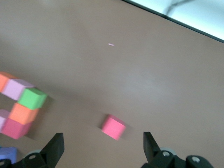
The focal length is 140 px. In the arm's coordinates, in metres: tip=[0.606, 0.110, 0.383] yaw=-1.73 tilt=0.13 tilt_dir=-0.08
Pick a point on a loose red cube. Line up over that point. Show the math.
Loose red cube: pixel (113, 127)
Going straight down, the gripper lands at: (110, 100)
Offset right in the picture ≈ 0.013 m
Offset up in the picture ≈ -0.091 m
Picture right, in the arm's axes = (cos(yaw), sin(yaw)) = (cos(-1.73), sin(-1.73)) = (-0.159, -0.987)
Picture up, in the arm's axes = (-sin(yaw), cos(yaw)) = (0.987, -0.159)
Move = offset right × picture right + offset up × picture up = 0.013 × (-0.159, -0.987) + (-0.091) × (0.987, -0.159) = (-0.092, 0.002) m
New position = tip + move = (0.606, 0.110) + (-0.092, 0.002) = (0.514, 0.112) m
Distance to move = √((-0.092)² + 0.002²) = 0.092 m
Lined up to begin with (within 0.02 m)? 0.092 ≥ 0.02, so no
